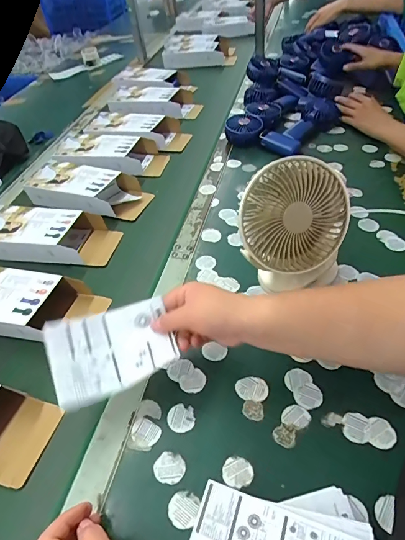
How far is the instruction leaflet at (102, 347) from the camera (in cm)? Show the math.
Edge pixels: (50, 369), (175, 340)
Actual size: about 14.4 cm
Size in pixels = sqrt((175 - 50)^2 + (369 - 340)^2) = 128 px
Focal length: about 360 px
Distance from the camera = focal length * actual size / size in pixels = 360 * 14.4 / 128 = 40.5 cm
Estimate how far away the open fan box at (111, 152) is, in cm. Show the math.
Edge pixels: (61, 140), (168, 162)
Actual size: about 24.7 cm
Size in pixels = sqrt((168 - 61)^2 + (162 - 140)^2) = 109 px
Distance from the camera = focal length * actual size / size in pixels = 360 * 24.7 / 109 = 81.6 cm
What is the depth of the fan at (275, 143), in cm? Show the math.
Edge pixels: (224, 127), (300, 143)
Actual size: about 17.7 cm
Size in pixels = sqrt((300 - 224)^2 + (143 - 127)^2) = 78 px
Distance from the camera = focal length * actual size / size in pixels = 360 * 17.7 / 78 = 81.7 cm
